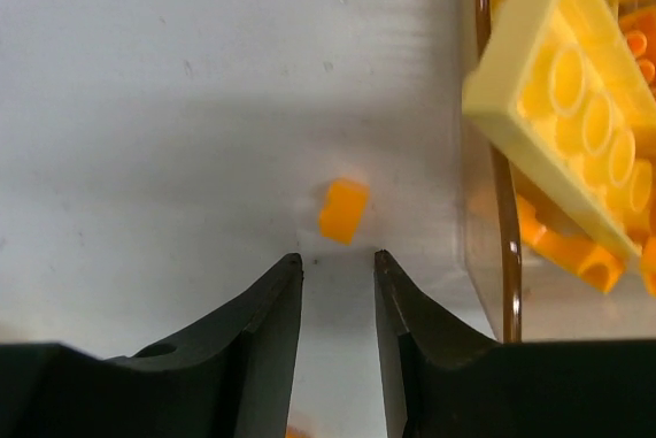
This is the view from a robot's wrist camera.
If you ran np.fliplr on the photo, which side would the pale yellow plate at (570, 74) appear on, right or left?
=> left
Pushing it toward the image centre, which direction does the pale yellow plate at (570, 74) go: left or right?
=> left
